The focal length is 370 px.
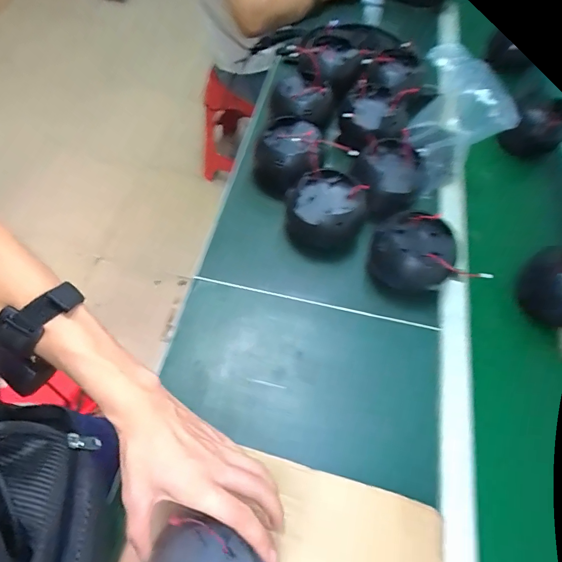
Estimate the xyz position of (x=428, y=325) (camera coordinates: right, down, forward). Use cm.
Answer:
(22.9, 6.9, 57.8)

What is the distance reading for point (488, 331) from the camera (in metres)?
0.627

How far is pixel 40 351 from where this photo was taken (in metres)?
0.307

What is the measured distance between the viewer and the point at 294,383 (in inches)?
20.72

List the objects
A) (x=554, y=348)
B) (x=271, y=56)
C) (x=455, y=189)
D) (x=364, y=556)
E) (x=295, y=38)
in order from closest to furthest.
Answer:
1. (x=364, y=556)
2. (x=554, y=348)
3. (x=455, y=189)
4. (x=295, y=38)
5. (x=271, y=56)

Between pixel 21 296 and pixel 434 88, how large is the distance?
76.2cm

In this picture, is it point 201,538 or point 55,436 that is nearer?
point 55,436

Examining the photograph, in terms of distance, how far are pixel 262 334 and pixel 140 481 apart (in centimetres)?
29.0

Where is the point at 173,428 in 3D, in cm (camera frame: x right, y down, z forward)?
(-9.1, 12.4, 31.4)

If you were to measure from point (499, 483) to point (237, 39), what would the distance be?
1201 millimetres

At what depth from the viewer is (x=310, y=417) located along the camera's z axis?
1.665 feet

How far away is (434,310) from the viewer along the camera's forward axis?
0.574 metres

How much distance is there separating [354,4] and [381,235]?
815mm

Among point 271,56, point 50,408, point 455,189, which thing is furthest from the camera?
point 271,56

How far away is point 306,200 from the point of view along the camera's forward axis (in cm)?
61.5

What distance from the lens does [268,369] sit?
0.534 meters

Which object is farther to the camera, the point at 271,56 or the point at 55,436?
the point at 271,56

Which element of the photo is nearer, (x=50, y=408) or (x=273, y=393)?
(x=50, y=408)

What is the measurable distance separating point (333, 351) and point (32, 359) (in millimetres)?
373

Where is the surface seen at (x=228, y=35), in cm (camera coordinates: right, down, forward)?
(-14.4, -66.9, 101.7)

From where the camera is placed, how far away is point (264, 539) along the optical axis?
0.296 meters

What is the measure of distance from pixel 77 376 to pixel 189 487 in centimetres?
12.8

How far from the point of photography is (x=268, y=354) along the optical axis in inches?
21.63
